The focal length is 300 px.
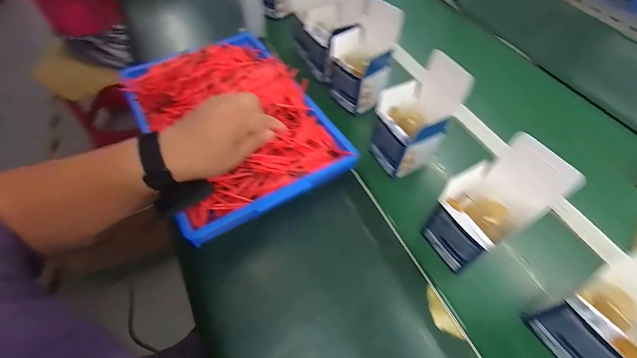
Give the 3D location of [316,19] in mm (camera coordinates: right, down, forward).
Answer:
(-4, -338, 642)

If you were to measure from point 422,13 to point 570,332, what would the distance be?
100.9 cm

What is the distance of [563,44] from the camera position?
1144 millimetres

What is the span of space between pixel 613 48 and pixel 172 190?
1.500 metres

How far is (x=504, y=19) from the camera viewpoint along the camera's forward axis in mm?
1212

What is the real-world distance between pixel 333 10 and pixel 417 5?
55.2 cm

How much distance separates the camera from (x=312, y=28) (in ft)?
2.116

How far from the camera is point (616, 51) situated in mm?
1088

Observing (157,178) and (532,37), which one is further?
(532,37)

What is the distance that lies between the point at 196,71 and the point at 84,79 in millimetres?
816

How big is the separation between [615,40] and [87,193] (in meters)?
1.594

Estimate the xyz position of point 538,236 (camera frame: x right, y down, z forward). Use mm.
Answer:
(377, 99, 522)

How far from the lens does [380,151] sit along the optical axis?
20.93 inches

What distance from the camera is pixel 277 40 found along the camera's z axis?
2.550ft

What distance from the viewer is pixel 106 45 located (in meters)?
0.992

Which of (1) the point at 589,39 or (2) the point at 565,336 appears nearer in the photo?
(2) the point at 565,336

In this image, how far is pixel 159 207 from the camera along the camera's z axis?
379mm

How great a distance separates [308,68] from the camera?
0.673 metres

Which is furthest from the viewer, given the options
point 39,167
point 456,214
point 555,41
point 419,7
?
point 555,41

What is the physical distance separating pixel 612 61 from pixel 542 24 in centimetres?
27.0

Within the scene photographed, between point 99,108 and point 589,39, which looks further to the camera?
point 99,108

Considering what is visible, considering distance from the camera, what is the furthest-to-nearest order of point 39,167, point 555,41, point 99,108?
point 99,108 → point 555,41 → point 39,167

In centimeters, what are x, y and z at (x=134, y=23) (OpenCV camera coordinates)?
(-57.2, -48.3, 94.5)
